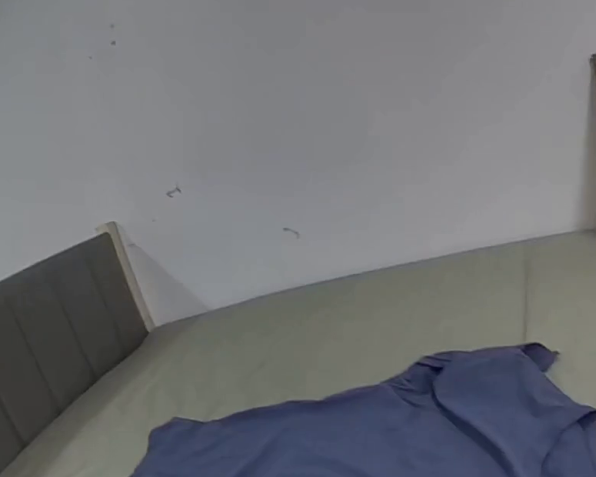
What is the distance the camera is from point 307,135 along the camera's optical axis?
1.21m

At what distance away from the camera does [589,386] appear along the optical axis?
0.41 metres

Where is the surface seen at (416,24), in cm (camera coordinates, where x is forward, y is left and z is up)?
(106.9, -27.3, 58.3)

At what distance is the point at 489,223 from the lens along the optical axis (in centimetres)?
112.4

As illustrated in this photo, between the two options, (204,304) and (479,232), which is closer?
(479,232)

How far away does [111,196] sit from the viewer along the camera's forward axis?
1.43 m

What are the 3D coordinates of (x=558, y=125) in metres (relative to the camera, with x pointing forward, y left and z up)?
(1.015, -0.669, 0.339)

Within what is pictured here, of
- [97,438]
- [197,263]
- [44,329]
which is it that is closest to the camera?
[97,438]

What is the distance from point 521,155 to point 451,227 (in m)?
0.28

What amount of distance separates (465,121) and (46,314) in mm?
1201

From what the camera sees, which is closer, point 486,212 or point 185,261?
point 486,212

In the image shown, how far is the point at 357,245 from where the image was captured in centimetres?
124.0

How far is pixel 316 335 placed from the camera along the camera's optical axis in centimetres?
86.6

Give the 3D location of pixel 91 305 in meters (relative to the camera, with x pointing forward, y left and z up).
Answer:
(1.217, 0.617, -0.162)

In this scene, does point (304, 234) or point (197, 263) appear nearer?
point (304, 234)

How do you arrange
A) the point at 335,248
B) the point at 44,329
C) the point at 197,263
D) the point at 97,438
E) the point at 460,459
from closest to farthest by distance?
the point at 460,459 < the point at 97,438 < the point at 44,329 < the point at 335,248 < the point at 197,263

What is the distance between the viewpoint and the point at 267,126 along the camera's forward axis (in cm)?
123.7

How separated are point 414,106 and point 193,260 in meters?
0.80

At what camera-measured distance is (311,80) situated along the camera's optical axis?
1176 mm

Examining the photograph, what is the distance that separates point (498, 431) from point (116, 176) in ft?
4.48

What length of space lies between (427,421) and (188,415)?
43.1cm

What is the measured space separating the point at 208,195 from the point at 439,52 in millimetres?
764

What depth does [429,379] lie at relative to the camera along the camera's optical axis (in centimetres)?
51.5
